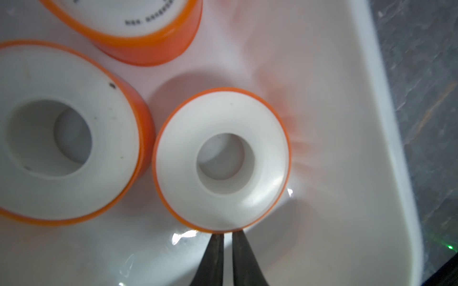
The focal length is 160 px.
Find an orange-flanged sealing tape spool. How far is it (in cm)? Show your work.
Pixel: (178, 173)
Opposite edges: (213, 88), (229, 232)
Size in pixels = √((229 − 213)² + (232 − 88)²) = 145 px
Real size ≈ 6.5 cm
Depth = focal length × real size ÷ size in pixels = 160 × 6.5 ÷ 145 = 7.2 cm
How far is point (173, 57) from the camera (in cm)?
9.0
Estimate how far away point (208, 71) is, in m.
0.096
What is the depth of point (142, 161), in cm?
7.6
